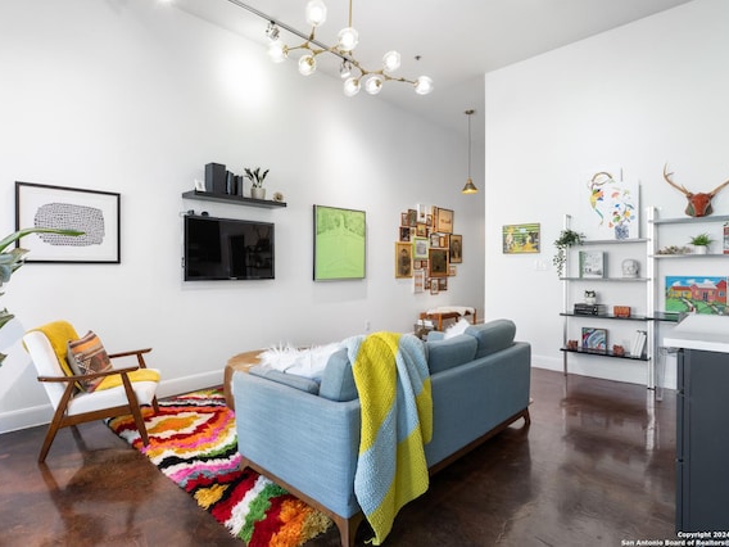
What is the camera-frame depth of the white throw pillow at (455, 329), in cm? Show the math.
Edges: (444, 339), (468, 321)
Real size across the view: about 21.8 cm
Size in the image = sqrt((468 - 444)^2 + (339 - 321)^2) = 30 px
Focal length: about 410 px
Distance = focal length * real size / size in the image = 410 * 21.8 / 30 = 297.9 cm
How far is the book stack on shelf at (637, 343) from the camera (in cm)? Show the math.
Edges: (640, 329), (636, 358)
Real size across the view: about 29.8 cm
Size in the image = sqrt((640 - 636)^2 + (358 - 329)^2) = 29 px
Distance = focal length * real size / size in the image = 410 * 29.8 / 29 = 421.3 cm
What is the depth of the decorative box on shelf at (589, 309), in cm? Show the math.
Edges: (573, 308), (606, 310)
Real size across the view: about 36.3 cm
Size in the image = sqrt((606 - 573)^2 + (310 - 308)^2) = 33 px
Distance = focal length * real size / size in the image = 410 * 36.3 / 33 = 451.0 cm
